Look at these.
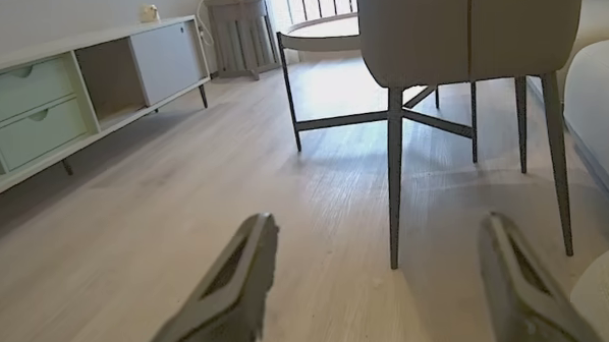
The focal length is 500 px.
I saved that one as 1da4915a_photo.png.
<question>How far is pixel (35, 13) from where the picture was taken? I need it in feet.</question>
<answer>Approximately 7.9 ft</answer>
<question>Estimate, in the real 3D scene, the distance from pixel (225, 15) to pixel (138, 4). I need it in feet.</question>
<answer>Approximately 2.4 ft</answer>
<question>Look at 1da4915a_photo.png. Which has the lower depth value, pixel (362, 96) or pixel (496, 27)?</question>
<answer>Pixel (496, 27)</answer>
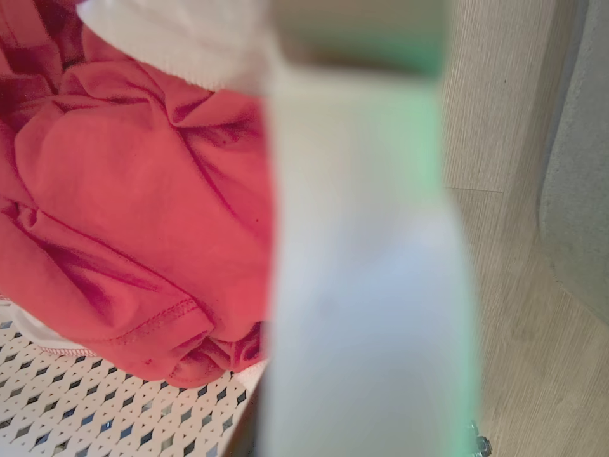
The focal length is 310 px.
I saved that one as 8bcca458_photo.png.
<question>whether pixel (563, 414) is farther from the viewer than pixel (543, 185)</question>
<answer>Yes</answer>
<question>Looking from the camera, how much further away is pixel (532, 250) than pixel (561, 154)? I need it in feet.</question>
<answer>Approximately 0.5 ft</answer>
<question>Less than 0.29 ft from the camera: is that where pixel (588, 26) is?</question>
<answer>No</answer>
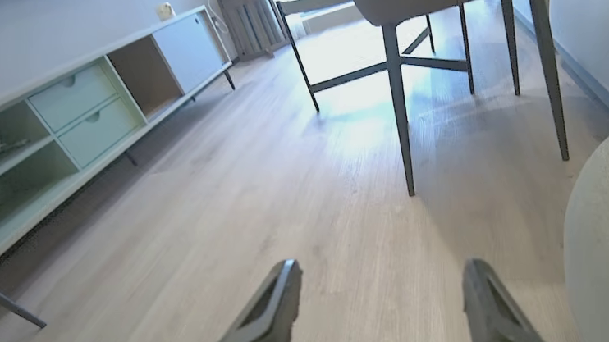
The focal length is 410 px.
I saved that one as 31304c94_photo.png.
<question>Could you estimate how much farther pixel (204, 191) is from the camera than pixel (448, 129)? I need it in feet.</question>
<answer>Approximately 1.2 ft</answer>
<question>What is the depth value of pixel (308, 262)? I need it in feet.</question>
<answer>Approximately 3.2 ft</answer>
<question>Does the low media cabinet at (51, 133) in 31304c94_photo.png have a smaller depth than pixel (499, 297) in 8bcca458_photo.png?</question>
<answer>No</answer>
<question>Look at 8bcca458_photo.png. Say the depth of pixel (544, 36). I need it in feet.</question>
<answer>Approximately 1.0 ft</answer>
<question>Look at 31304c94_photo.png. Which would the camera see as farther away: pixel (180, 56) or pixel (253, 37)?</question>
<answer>Pixel (253, 37)</answer>
